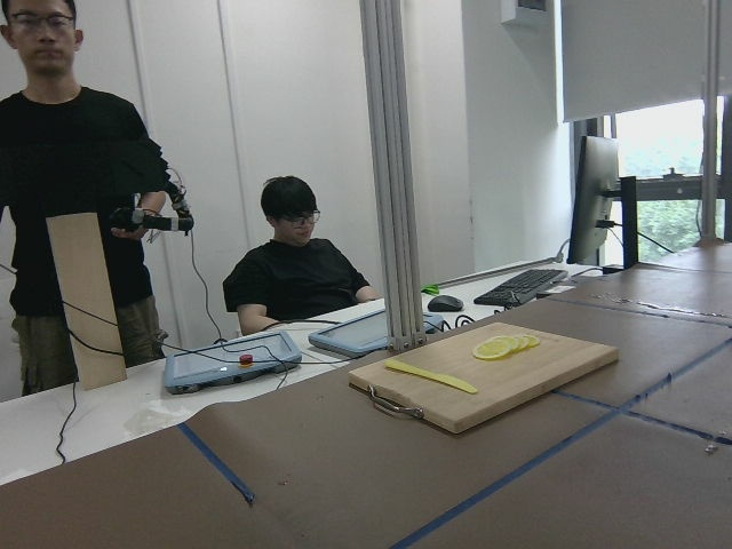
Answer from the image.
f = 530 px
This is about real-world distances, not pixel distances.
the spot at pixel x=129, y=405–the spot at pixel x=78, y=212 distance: 44.2 centimetres.
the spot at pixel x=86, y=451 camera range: 90.8 centimetres.
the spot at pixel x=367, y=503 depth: 50.7 centimetres.
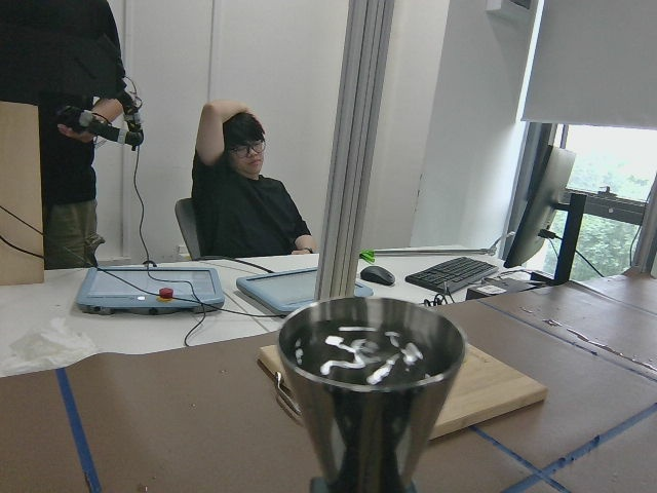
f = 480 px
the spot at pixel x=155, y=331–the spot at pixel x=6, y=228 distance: 42.6 centimetres.
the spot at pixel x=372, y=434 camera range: 10.8 centimetres.
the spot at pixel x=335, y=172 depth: 71.4 centimetres.
